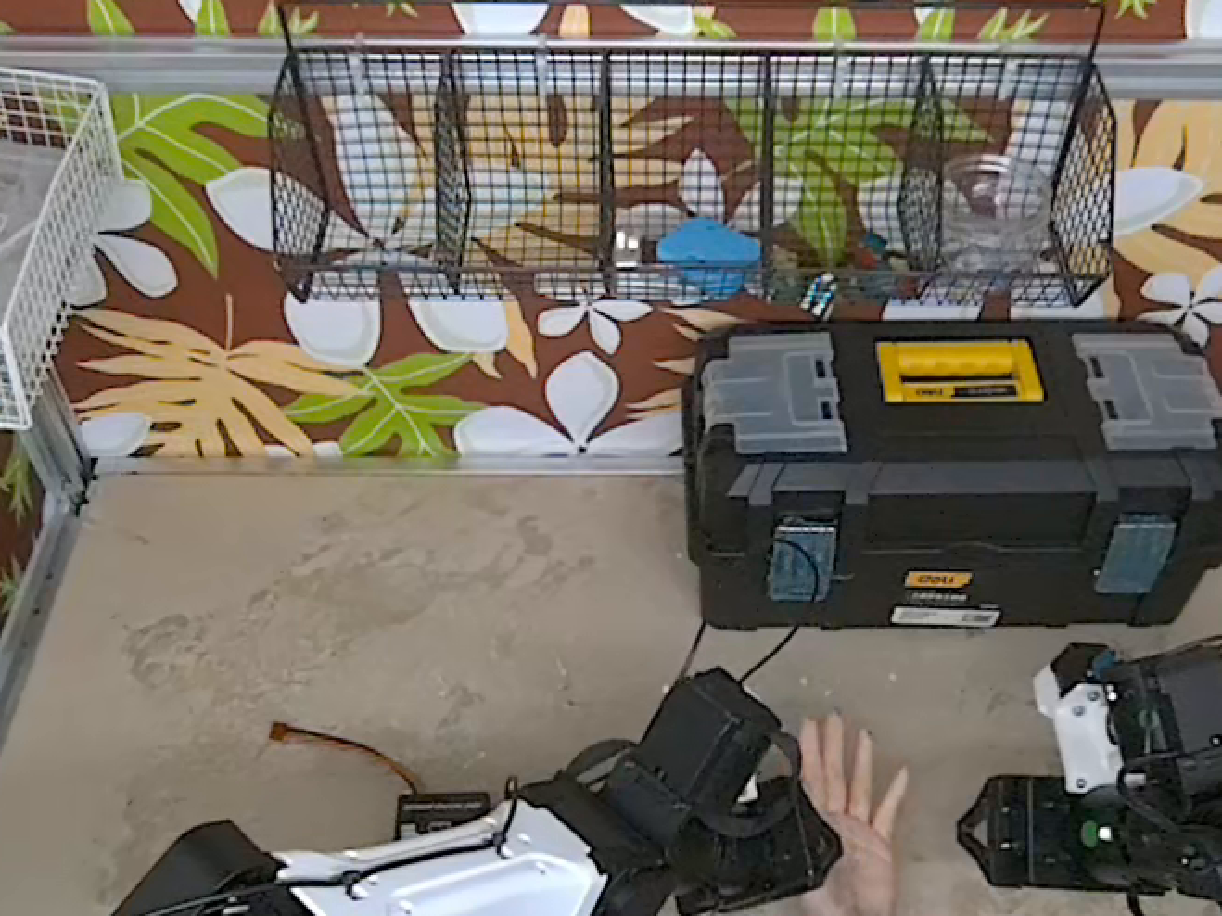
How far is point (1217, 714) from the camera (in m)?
0.70
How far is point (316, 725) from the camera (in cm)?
105.5
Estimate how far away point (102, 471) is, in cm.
125.1
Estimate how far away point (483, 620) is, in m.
1.13
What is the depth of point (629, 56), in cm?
92.6
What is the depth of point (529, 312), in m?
1.15
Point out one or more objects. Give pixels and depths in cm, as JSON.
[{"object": "black deli toolbox", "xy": [840, 475], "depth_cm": 98.7}, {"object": "black wire basket", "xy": [611, 147], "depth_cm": 98.4}]
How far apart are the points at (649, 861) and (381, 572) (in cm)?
54.5
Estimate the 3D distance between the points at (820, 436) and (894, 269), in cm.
13.0
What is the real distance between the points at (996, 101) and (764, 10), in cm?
17.5
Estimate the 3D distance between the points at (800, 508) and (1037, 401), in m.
0.21
